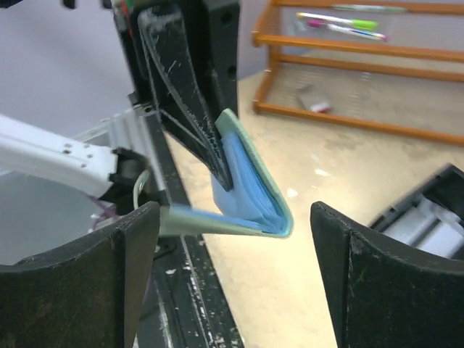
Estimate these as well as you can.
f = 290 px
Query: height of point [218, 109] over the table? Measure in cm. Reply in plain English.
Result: Its height is 34.0 cm.
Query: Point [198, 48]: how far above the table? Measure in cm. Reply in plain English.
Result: It's 37.4 cm up.
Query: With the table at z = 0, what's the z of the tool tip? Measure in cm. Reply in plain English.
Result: I'd estimate 34.0 cm.
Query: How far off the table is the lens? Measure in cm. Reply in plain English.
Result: It's 47.4 cm up.
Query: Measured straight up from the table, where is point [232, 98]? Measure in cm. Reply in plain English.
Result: It's 34.1 cm up.
